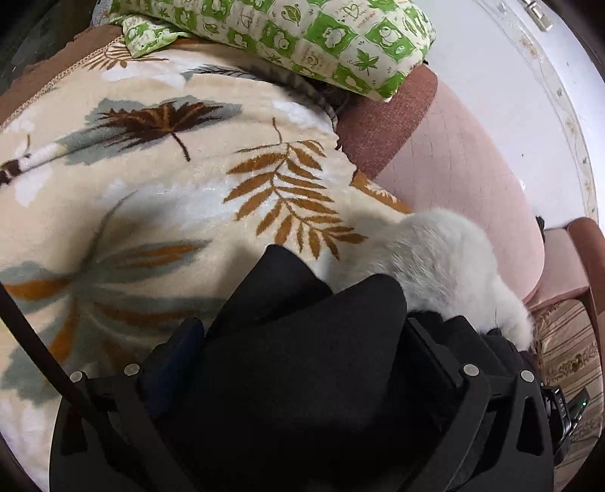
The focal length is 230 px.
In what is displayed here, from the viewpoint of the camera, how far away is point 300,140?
23.1cm

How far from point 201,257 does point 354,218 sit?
16.2cm

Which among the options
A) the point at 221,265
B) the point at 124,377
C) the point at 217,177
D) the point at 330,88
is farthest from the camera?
the point at 330,88

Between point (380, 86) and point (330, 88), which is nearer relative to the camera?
point (380, 86)

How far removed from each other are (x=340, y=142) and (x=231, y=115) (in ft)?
0.606

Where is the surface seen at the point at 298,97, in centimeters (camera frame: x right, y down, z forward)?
(-0.3, -21.0, 26.6)

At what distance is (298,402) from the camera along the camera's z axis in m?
0.070

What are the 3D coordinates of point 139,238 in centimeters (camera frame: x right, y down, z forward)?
(-9.5, -0.8, 11.3)

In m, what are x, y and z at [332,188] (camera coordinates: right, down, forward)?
(0.033, -0.068, 0.242)

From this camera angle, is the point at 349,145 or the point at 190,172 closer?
the point at 190,172

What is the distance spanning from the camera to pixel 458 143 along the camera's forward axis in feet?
0.924

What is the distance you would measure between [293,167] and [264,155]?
3.4 cm

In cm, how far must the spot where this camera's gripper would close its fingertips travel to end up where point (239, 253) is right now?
5.6

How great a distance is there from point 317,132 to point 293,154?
0.077 m

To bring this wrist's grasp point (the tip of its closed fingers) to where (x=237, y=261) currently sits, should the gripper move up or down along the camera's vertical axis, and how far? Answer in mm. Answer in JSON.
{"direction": "up", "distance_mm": 29}

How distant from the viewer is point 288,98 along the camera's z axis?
250mm

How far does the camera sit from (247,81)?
21.9cm

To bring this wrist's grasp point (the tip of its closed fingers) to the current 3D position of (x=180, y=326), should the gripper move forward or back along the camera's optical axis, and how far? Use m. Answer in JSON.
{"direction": "back", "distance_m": 0.036}

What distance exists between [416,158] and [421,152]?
12mm

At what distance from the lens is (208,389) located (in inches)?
2.98

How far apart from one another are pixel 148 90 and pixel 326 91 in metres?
0.244

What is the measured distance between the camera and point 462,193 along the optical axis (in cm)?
31.5

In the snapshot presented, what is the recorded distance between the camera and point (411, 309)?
0.140m

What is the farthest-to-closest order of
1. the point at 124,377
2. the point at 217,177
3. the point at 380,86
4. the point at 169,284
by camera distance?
the point at 380,86 → the point at 217,177 → the point at 169,284 → the point at 124,377

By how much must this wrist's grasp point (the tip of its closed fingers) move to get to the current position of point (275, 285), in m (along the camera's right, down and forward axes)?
(-0.015, -0.016, 0.004)

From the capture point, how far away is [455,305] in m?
0.128

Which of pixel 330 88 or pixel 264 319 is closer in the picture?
pixel 264 319
